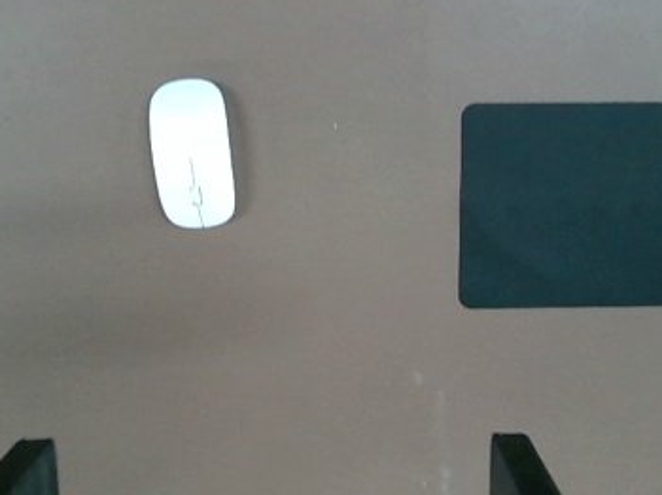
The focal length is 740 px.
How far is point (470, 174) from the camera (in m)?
0.57
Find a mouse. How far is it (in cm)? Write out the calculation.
Location: (190, 125)
Endpoints: (183, 78), (199, 226)
Span in the image = √((199 - 183)² + (226 - 78)²) = 149 px
Actual span ≈ 11.3 cm
Depth = focal length × actual span / span in the image = 740 × 11.3 / 149 = 56.1 cm
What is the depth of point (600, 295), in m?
0.58
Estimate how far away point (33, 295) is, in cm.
58.1
